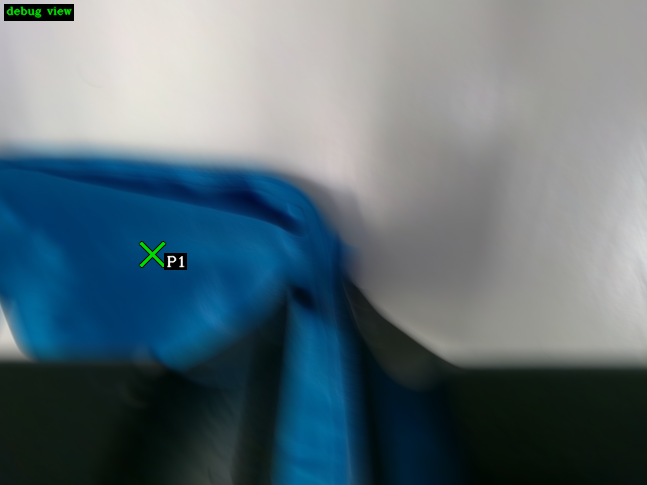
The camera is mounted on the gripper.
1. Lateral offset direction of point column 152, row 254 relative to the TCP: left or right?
Left
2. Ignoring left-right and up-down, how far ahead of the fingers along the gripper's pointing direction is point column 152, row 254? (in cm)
3.2 cm
